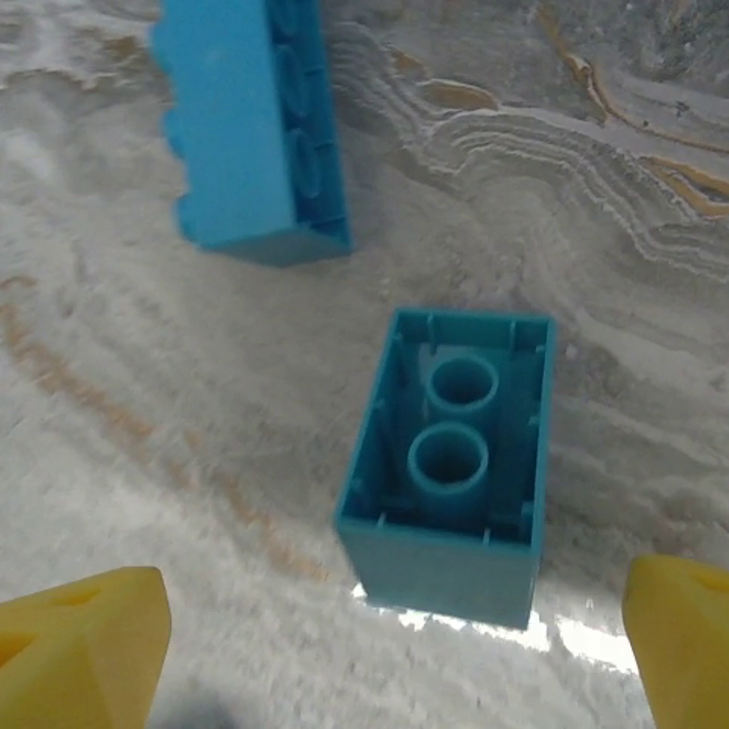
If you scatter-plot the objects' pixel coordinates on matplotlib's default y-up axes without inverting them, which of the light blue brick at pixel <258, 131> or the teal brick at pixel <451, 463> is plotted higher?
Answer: The teal brick
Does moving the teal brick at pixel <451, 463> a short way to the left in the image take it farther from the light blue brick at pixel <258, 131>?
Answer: No
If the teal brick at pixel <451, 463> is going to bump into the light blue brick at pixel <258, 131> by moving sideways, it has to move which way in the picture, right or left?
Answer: Left
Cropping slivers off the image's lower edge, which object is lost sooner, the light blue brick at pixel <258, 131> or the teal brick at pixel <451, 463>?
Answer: The teal brick
